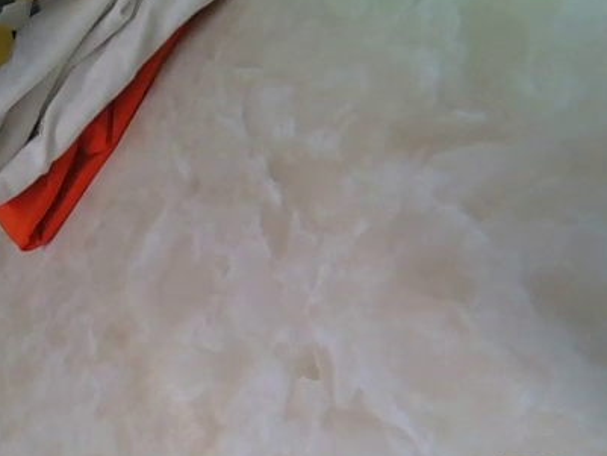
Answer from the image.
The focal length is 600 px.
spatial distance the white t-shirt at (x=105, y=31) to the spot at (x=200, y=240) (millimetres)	130
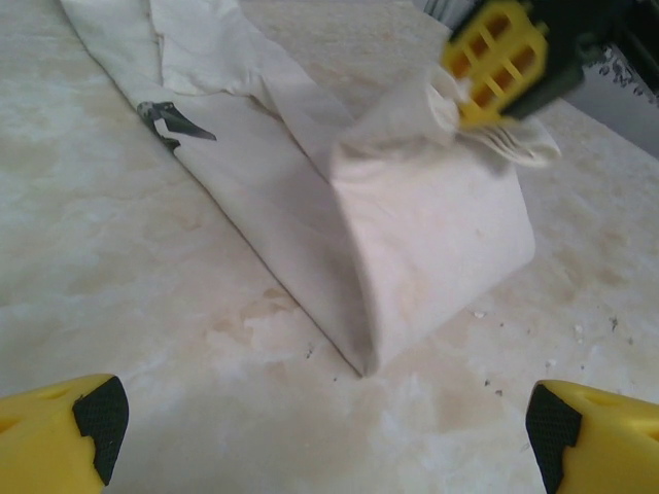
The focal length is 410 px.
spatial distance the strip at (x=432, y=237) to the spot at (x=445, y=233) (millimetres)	11
